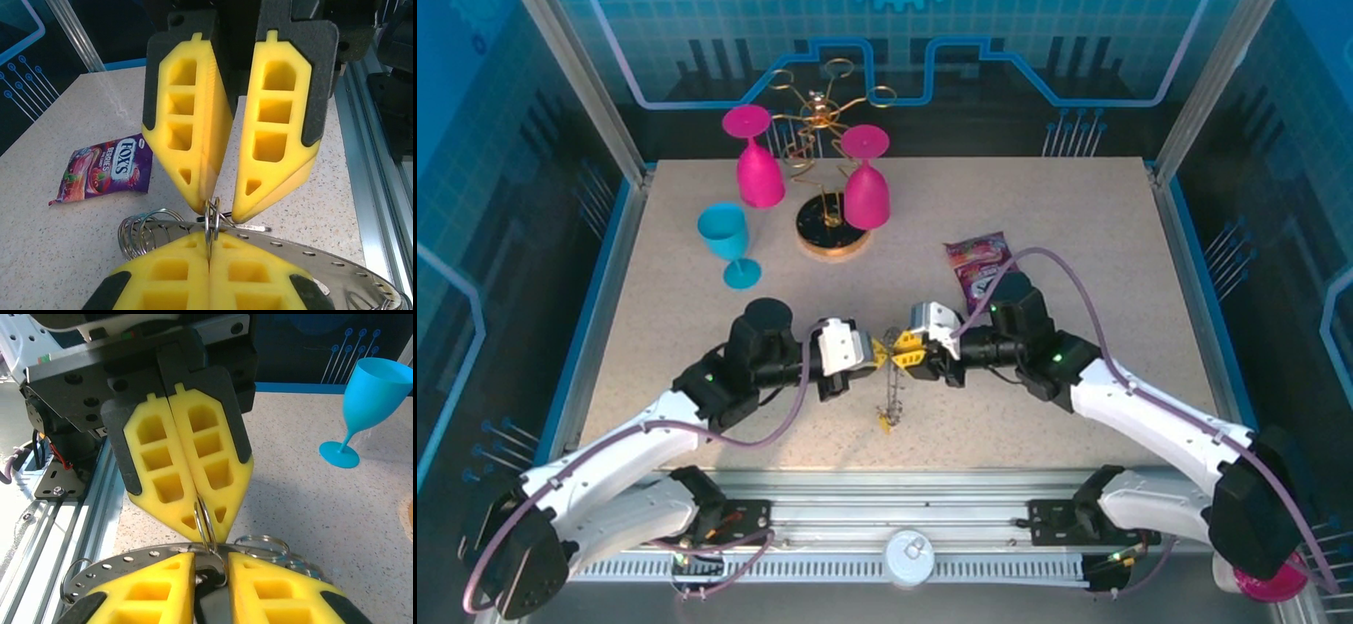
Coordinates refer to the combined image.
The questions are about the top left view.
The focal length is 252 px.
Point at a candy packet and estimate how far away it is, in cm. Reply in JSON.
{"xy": [103, 169], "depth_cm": 40.7}
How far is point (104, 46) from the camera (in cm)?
77.8
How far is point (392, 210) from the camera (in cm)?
29.0
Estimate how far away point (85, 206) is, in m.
0.404
